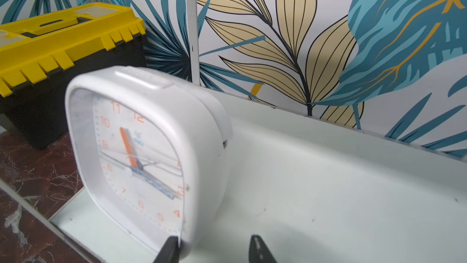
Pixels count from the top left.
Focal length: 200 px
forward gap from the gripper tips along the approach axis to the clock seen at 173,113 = 1 cm
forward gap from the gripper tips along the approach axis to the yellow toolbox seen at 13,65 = 27 cm
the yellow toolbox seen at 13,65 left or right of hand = left
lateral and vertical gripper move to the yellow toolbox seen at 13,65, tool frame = left by 33 cm and up by 3 cm
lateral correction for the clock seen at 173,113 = left
